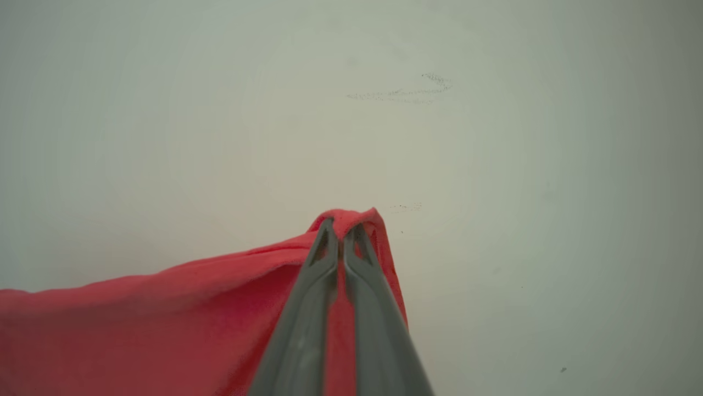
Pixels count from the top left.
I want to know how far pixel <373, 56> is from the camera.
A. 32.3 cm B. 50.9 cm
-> A
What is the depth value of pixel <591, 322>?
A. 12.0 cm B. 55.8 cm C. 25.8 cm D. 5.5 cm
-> C
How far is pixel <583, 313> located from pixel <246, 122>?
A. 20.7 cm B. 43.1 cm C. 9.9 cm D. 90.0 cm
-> B
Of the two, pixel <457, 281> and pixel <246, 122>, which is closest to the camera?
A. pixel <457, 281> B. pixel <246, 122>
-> A
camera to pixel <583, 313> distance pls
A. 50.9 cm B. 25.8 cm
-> B
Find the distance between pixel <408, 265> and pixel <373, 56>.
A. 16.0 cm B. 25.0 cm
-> B
